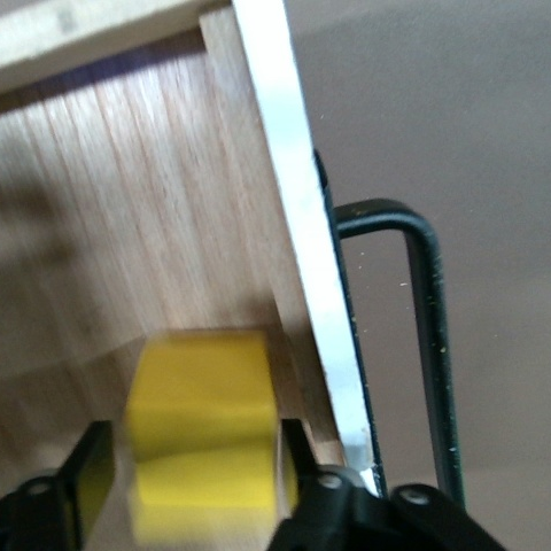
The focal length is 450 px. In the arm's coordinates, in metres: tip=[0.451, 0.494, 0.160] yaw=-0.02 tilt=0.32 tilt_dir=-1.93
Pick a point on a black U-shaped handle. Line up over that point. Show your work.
Black U-shaped handle: pixel (377, 215)
Spot straight below the gripper: (196, 438)
Gap right in the image: about 0.056 m
Gap up in the image: about 0.083 m
Image right, in the arm's axes = (cos(yaw), sin(yaw)) = (cos(-0.02), sin(-0.02)) = (1.000, -0.020)
Image up, in the arm's axes = (-sin(yaw), cos(yaw)) = (0.020, 1.000)
Move = gap right * image right + gap up * image up = 0.056 * (1.000, -0.020) + 0.083 * (0.020, 1.000) = (0.058, 0.082) m
Goal = tip + move = (0.451, 0.494) + (0.058, 0.082) = (0.509, 0.576) m
Length of the move = sqrt(0.058^2 + 0.082^2) = 0.100 m
Lined up before moving (within 0.02 m)? 0.100 >= 0.02, so no
